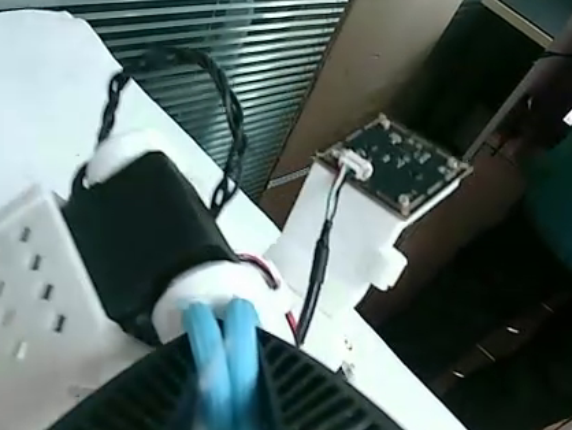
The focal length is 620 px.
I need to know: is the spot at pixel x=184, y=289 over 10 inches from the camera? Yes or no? No.
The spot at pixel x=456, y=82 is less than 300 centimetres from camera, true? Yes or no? Yes.
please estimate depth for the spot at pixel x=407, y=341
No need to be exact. It's 131 centimetres away.
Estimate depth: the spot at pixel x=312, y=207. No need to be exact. Looks like 28 centimetres.
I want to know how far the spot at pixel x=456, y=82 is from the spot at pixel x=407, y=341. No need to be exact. Approximately 82 centimetres.
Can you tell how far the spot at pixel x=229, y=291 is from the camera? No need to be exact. Roughly 15 centimetres.
